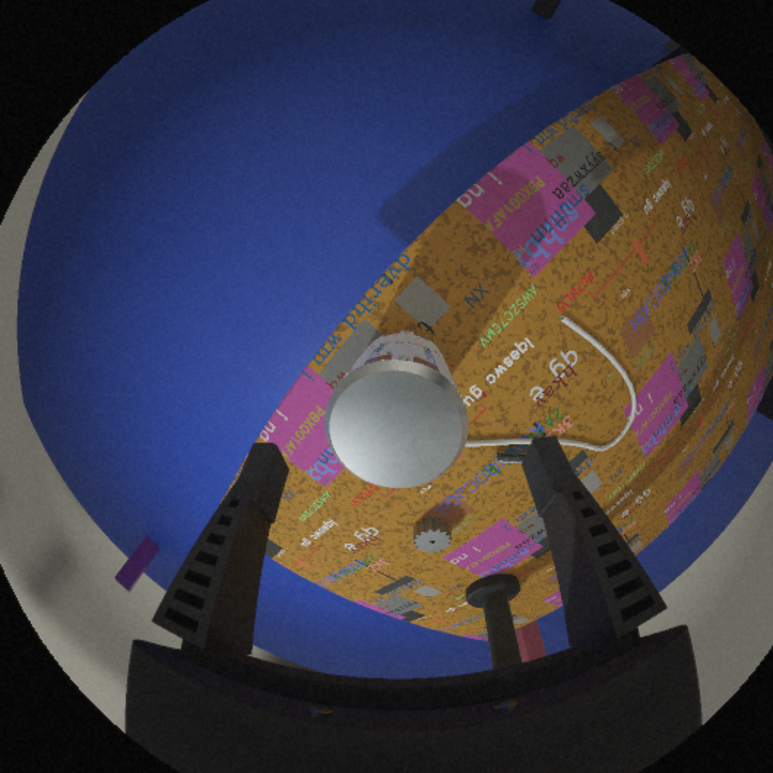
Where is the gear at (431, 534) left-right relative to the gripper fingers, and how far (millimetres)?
Close to 28 mm to the right.

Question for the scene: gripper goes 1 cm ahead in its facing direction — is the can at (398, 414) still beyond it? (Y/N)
Y

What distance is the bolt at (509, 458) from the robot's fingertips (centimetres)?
Something like 18.9 cm.

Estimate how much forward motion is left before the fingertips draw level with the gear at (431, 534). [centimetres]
Close to 5.8 cm.

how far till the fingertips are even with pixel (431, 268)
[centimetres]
Still 16.1 cm.

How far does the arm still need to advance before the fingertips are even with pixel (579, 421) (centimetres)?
11.2 cm.

